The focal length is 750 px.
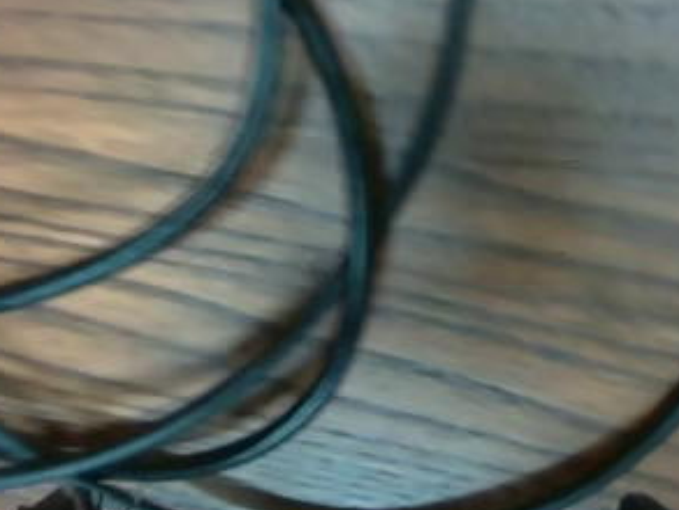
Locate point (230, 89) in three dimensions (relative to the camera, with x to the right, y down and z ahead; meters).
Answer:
(-0.019, -0.029, 0.131)

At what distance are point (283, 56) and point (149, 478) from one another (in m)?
0.08

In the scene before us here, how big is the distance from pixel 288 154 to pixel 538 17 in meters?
0.05

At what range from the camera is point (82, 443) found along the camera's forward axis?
0.491 feet

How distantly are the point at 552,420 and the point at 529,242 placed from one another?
32 millimetres

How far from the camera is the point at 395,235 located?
13.1 cm

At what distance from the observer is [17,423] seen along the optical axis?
15.2 centimetres

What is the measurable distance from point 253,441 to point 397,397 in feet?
0.09

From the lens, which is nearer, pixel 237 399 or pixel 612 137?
pixel 612 137

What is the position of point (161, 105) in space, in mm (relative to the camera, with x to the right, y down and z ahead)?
(-31, -26, 134)

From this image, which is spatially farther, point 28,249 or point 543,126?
point 28,249

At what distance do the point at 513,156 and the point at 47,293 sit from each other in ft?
0.29

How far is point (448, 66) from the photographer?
124 millimetres

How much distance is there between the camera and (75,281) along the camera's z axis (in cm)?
14.2

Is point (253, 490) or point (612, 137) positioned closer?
point (612, 137)

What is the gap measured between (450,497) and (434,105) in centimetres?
7.1

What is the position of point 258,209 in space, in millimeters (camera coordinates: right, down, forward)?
(-14, -8, 134)

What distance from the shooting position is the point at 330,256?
0.13 m

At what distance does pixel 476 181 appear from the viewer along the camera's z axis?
0.416 ft

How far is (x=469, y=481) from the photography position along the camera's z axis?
0.14 meters

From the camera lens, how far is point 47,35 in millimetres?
136
